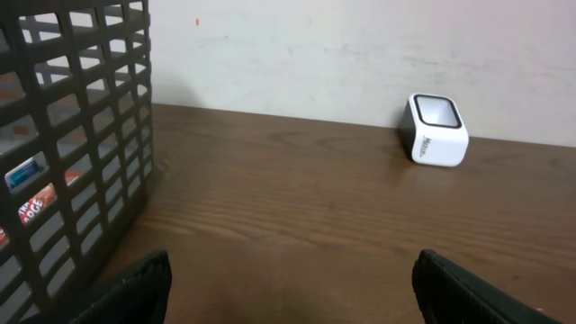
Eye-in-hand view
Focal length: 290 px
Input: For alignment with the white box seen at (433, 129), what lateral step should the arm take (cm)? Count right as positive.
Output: 22.9
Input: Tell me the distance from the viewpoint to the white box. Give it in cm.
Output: 46.8
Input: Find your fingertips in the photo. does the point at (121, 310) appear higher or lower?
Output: lower
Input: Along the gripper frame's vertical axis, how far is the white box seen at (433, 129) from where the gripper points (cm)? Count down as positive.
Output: 8.6
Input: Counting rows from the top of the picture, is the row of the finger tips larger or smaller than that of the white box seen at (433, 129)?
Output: larger
